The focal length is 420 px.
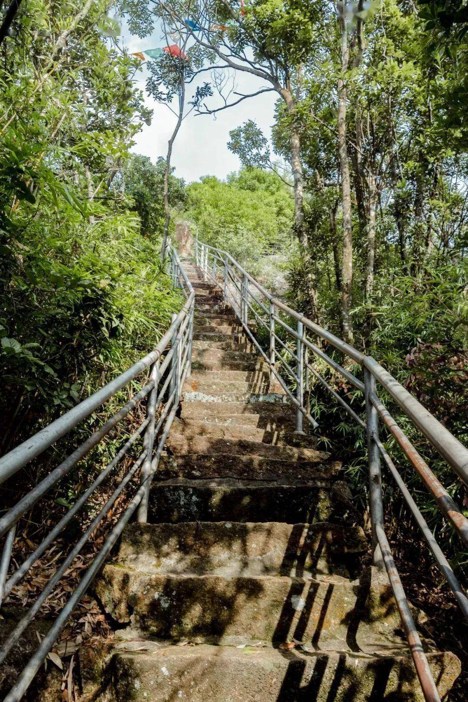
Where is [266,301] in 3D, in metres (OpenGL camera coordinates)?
(0.69, 1.06, -8.95)

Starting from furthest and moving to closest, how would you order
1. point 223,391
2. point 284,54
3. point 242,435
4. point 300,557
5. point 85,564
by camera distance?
point 284,54
point 223,391
point 242,435
point 85,564
point 300,557

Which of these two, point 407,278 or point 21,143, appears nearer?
point 21,143

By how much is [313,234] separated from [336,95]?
82.3 inches

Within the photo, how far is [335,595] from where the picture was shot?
1625mm

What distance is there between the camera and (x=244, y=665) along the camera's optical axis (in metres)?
1.33

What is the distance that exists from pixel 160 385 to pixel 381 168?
428cm

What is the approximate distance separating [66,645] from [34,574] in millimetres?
903

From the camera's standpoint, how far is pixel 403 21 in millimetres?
5293

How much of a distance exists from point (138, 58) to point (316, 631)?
594 centimetres

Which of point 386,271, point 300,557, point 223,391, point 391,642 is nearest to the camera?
point 391,642

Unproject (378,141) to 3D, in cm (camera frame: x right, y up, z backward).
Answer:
(204, 295, -589)

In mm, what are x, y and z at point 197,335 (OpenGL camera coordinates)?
(-476, 202, -5500)

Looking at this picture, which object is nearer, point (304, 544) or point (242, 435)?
point (304, 544)

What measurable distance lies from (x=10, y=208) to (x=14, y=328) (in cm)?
61

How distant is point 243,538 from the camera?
1.96 meters

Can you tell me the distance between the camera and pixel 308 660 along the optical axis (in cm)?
133

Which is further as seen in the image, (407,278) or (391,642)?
(407,278)

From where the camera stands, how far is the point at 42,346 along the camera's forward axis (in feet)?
6.86

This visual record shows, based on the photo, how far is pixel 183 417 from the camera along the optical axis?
3436mm

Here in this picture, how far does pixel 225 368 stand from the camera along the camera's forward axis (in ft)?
15.7

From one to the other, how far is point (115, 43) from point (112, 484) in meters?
5.86

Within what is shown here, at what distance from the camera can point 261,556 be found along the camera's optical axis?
1.94m
